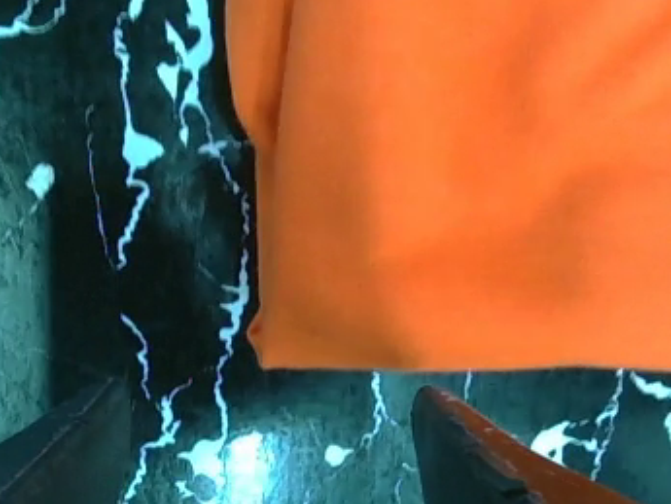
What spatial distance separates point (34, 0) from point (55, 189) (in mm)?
36

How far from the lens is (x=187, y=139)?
157mm

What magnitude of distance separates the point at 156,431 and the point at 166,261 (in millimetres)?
38

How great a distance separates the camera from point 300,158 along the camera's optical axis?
15.0cm

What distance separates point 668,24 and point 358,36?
2.48 inches

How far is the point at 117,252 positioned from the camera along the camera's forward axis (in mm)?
157

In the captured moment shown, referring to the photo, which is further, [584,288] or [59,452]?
[584,288]

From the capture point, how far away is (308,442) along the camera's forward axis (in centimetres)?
17.5

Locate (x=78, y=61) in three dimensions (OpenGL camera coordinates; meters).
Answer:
(-0.051, 0.038, -0.149)

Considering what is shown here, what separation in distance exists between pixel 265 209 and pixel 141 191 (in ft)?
0.085

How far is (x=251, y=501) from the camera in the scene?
0.173 m

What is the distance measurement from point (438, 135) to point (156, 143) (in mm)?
57

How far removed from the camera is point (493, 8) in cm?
15.1

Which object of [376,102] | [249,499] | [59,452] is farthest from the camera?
[249,499]

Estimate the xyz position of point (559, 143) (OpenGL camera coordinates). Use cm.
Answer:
(4.4, 2.1, -15.6)

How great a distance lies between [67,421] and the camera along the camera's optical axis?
11.4 cm

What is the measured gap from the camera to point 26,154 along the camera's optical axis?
14.9cm

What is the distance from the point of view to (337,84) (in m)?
0.146

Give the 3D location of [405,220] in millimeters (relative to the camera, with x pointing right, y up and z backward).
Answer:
(13, 6, -149)

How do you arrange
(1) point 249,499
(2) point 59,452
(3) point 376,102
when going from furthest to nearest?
(1) point 249,499, (3) point 376,102, (2) point 59,452

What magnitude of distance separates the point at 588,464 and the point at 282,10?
0.134m

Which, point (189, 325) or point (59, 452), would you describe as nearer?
point (59, 452)
